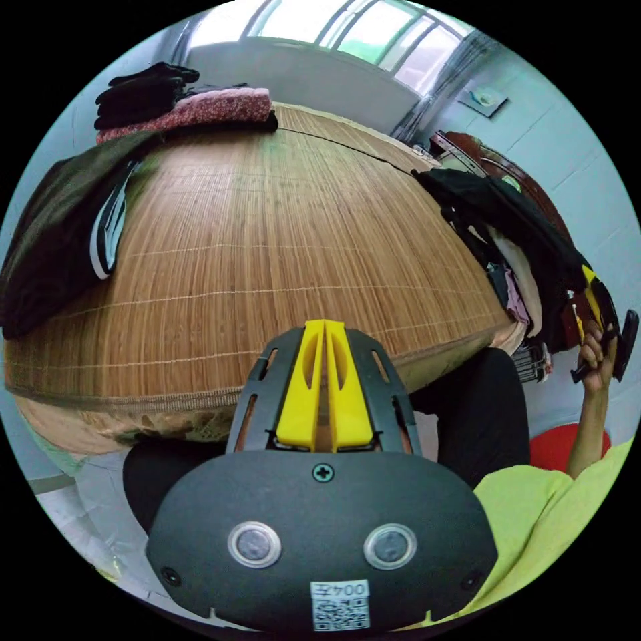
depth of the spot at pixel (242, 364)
0.169 metres
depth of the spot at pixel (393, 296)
0.271 metres
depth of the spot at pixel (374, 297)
0.256 metres
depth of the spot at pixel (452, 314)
0.318 metres
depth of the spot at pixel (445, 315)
0.307 metres
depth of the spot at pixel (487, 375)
0.348 metres
